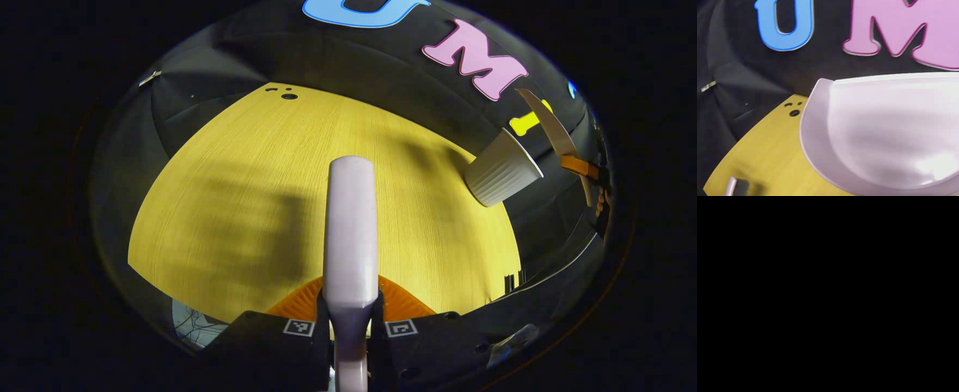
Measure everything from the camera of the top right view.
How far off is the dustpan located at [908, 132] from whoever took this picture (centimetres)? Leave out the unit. 14.9
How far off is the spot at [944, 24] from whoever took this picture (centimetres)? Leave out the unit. 27.9
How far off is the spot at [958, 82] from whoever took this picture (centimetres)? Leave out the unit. 14.0
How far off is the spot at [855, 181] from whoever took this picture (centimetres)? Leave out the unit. 13.9
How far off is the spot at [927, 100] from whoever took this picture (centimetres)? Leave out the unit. 15.1
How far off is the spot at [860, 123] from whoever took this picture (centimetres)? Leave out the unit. 17.8
